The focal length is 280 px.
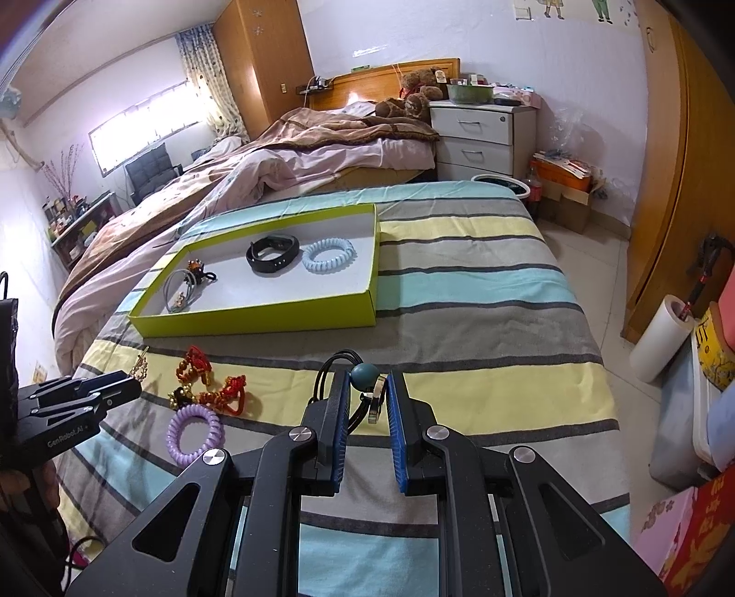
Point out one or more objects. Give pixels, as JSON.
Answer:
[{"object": "black cord", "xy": [338, 368]}]

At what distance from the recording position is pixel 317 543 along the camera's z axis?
0.353ft

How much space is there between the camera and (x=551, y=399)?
0.139 m

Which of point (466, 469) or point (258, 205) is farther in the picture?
point (258, 205)

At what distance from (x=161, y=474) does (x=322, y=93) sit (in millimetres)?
2562

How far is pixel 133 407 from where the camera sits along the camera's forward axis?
0.187 metres

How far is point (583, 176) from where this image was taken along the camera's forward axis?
2.916ft

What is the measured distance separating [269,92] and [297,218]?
2342mm

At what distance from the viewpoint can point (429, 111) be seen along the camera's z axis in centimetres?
102.7

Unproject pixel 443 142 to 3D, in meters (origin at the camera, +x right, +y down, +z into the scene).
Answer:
(0.354, -0.755, 1.094)

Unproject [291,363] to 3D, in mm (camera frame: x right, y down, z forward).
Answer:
(-54, 40, 200)

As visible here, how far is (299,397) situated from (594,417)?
193 mm

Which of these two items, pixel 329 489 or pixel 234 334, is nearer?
pixel 329 489

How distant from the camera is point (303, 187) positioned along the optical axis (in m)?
0.882

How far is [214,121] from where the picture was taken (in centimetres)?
207.7

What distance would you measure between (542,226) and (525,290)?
4.060ft

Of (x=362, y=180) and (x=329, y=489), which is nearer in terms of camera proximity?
(x=329, y=489)

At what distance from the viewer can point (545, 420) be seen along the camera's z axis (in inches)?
5.18
